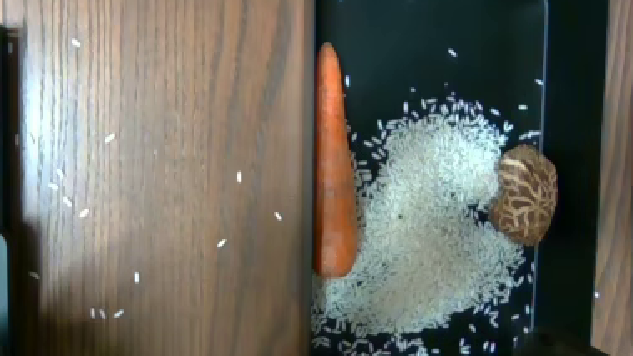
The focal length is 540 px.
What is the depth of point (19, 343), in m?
0.305
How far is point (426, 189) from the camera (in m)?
0.345
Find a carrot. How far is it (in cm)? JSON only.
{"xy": [336, 199], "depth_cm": 30.9}
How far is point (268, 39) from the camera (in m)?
0.321
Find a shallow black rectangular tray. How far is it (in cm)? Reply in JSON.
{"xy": [508, 5], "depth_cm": 34.9}
